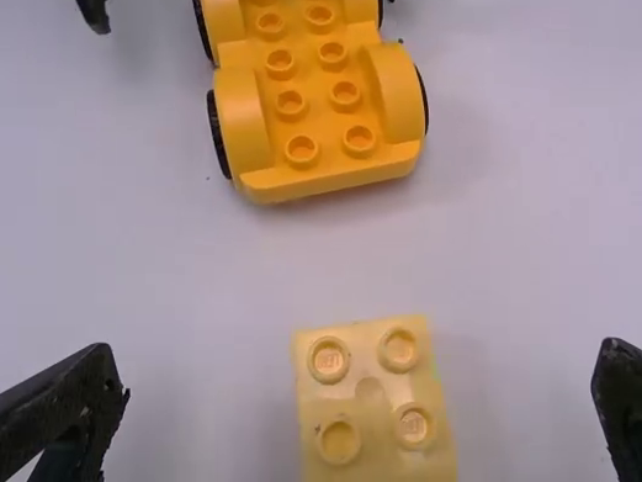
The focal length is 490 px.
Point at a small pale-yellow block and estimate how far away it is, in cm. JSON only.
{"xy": [375, 406], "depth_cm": 10.3}
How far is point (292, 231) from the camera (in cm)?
14.3
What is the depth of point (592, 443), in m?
0.12
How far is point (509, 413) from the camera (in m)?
0.12
